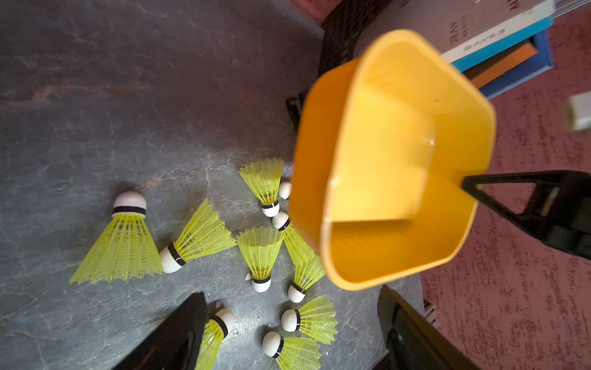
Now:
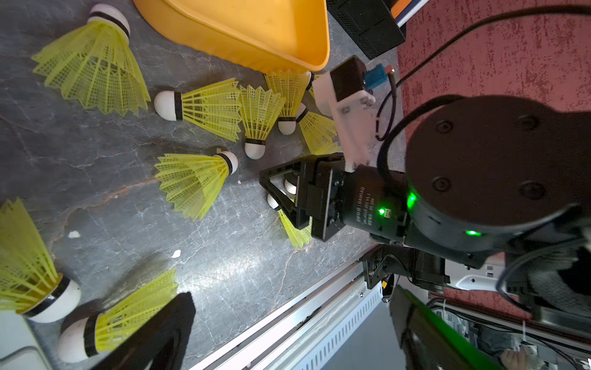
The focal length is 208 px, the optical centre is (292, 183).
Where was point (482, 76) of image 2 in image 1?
hidden
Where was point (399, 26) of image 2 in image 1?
hidden
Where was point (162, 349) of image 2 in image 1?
on the gripper
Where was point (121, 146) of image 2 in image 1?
[126, 329]
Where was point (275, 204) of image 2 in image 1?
[269, 351]
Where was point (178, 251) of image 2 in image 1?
out of view
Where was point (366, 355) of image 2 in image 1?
out of view
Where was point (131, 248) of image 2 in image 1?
out of view
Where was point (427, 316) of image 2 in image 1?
on the gripper
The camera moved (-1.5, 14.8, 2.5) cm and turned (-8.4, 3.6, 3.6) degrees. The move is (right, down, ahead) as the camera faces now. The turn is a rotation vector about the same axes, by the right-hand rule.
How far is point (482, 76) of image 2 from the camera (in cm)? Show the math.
Match in image 1: hidden, so can't triangulate
Depth by eye: about 58.6 cm
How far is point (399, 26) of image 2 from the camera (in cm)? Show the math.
Match in image 1: hidden, so can't triangulate
Depth by eye: about 45.2 cm
